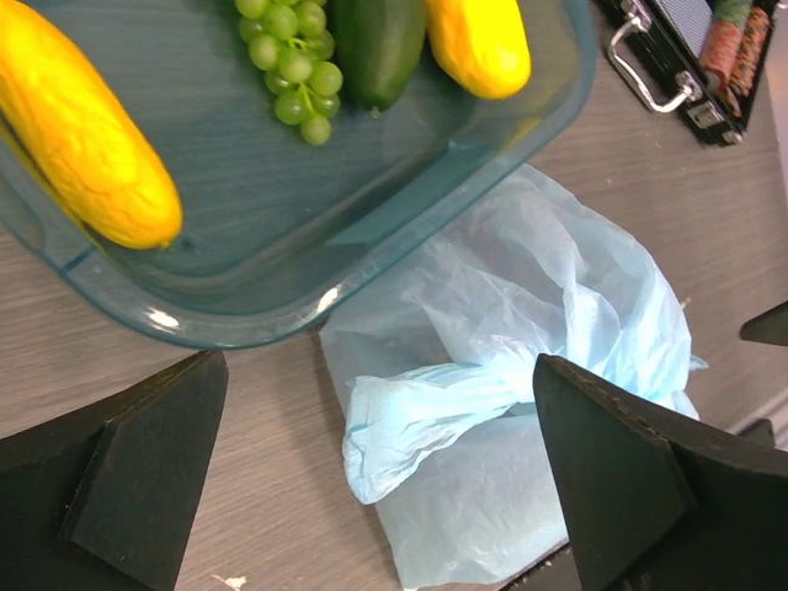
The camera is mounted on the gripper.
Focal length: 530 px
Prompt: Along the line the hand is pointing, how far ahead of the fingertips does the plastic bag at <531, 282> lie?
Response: 9 cm

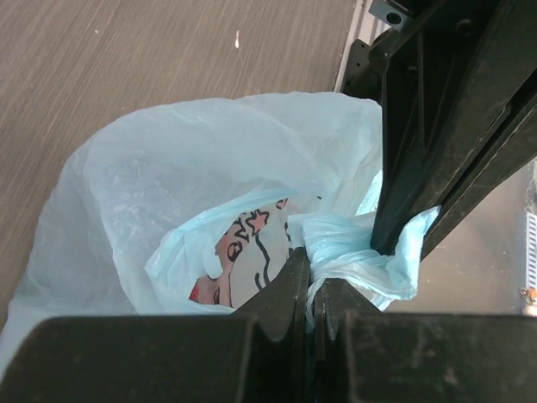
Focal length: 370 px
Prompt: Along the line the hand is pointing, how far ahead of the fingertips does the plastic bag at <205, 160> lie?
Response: 11 cm

